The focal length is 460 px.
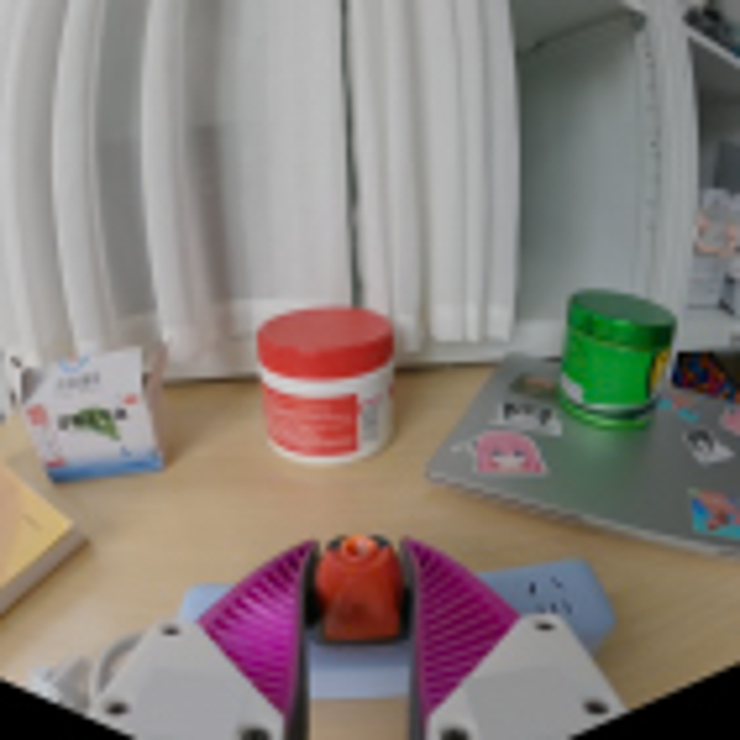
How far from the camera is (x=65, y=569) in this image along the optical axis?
20.9 centimetres

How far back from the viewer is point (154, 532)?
0.249 m

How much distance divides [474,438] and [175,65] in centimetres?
35.7

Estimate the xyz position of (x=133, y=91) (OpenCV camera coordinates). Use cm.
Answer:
(-19.2, -23.0, 28.8)

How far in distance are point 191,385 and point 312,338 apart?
0.191m

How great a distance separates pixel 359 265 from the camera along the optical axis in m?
0.370

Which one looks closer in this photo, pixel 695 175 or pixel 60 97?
pixel 60 97

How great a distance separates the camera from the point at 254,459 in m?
0.322

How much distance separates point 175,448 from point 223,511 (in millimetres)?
89

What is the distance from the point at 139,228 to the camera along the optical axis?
13.21 inches

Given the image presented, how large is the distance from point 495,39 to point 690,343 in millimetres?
431

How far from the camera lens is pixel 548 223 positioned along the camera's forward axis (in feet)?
2.417

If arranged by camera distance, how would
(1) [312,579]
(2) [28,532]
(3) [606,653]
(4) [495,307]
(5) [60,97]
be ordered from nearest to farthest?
(1) [312,579] < (3) [606,653] < (2) [28,532] < (5) [60,97] < (4) [495,307]

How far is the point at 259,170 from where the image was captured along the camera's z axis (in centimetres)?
35.4

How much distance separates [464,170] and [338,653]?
1.095 feet

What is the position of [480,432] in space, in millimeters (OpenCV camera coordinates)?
(78, 44, 318)

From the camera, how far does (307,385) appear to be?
290mm

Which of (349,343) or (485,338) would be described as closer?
(349,343)

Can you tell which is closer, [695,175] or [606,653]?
[606,653]

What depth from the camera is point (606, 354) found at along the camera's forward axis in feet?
0.989

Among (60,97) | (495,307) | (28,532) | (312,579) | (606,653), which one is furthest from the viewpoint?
(495,307)

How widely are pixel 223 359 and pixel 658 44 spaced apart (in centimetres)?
60.9

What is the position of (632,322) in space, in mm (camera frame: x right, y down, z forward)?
(186, -33, 285)
